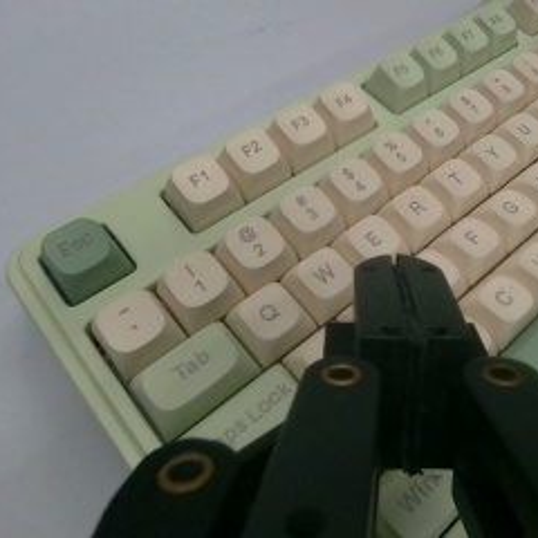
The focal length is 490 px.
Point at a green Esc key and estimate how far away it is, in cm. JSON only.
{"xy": [84, 258], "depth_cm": 12.6}
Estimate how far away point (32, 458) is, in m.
0.134
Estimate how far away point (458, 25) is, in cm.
19.4
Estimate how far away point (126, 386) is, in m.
0.121
